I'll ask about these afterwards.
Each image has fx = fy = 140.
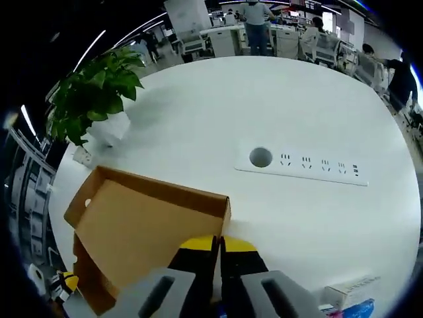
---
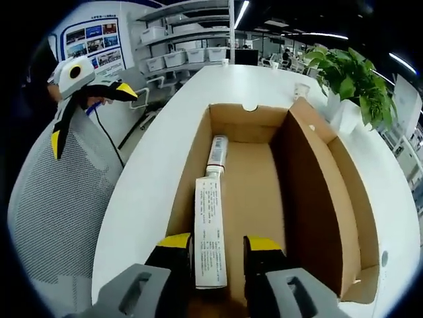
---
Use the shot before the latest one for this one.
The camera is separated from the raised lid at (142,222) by 6.8 in.
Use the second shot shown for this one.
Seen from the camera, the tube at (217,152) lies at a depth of 9.3 in.
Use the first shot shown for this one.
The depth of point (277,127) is 10.5 in.
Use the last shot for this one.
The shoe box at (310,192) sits 5.8 in from the camera.
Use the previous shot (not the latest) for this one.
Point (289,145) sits 9.6 in from the camera.
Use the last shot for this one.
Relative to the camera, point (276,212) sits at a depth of 7.6 in.
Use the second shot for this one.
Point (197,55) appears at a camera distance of 60.4 in.
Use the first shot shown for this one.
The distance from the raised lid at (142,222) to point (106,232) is 3.7 in.
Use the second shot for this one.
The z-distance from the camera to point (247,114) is 9.5 in.
